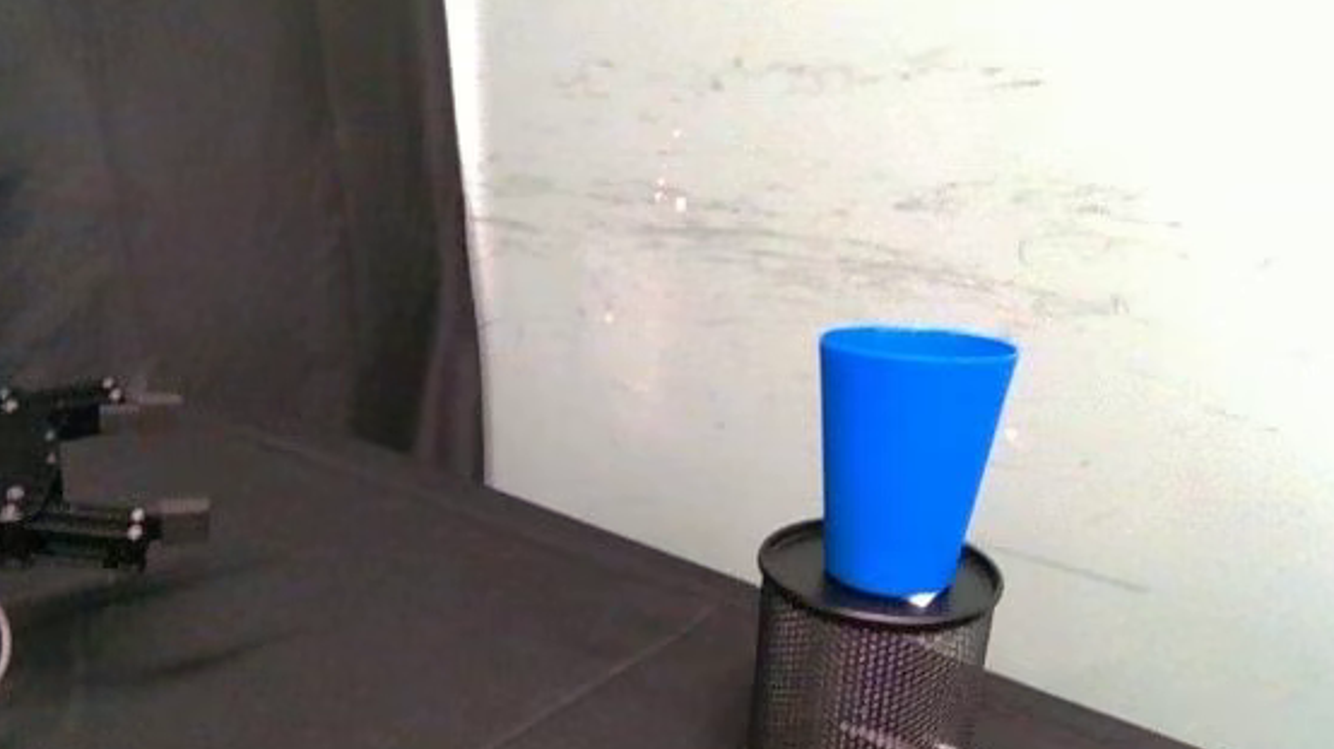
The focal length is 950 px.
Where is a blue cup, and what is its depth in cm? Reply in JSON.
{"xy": [911, 396], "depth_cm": 28.8}
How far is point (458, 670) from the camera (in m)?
0.450
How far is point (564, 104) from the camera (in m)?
0.917
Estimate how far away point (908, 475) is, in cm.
29.9
